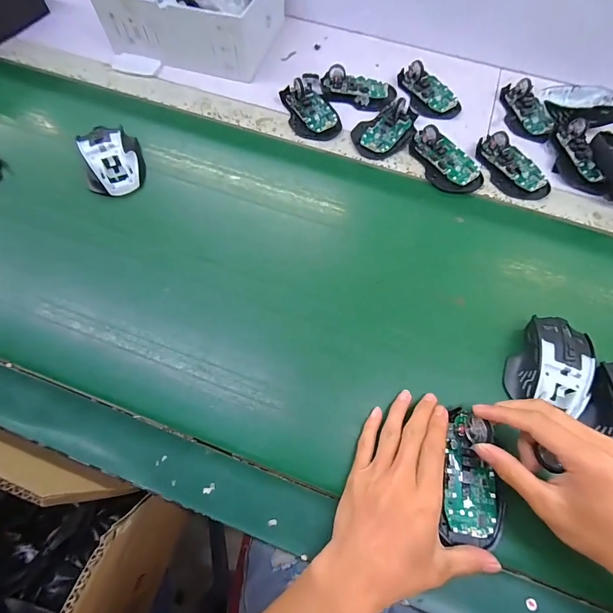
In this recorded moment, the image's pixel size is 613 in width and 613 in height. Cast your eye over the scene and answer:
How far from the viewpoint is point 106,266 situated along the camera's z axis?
38.3cm

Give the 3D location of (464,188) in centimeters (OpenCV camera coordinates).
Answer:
(21.3, -15.9, 45.1)

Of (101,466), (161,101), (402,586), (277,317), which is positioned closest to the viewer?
(402,586)

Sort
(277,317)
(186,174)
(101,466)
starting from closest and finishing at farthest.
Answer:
(101,466) → (277,317) → (186,174)

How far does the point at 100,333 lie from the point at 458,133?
0.55 meters

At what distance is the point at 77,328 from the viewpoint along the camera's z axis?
35.9 cm

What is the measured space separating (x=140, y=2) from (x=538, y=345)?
0.67 m

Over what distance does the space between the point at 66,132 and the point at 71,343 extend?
1.010 ft

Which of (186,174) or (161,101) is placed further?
(161,101)

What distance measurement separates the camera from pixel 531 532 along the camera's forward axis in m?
0.30

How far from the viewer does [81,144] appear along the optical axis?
418 mm

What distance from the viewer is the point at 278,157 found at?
1.537 ft

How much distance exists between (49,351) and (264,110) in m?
0.43

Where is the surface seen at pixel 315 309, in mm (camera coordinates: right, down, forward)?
(10, 4, 392)

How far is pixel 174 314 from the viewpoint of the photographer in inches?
14.48

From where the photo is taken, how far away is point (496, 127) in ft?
1.68

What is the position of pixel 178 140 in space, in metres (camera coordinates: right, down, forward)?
(-0.180, -0.233, 0.470)

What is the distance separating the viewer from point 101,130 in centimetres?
43.4

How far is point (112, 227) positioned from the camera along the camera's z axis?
1.319ft

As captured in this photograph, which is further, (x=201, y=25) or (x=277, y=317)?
(x=201, y=25)

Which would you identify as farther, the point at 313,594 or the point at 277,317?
the point at 277,317

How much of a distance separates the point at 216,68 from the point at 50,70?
0.26 metres

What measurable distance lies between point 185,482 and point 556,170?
0.60 meters
